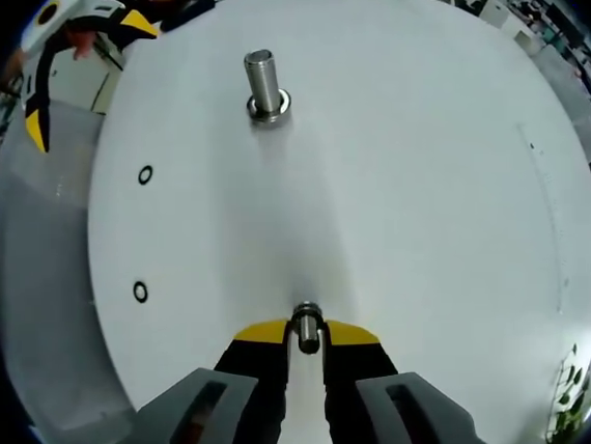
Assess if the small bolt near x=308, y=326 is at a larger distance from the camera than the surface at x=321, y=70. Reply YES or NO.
NO
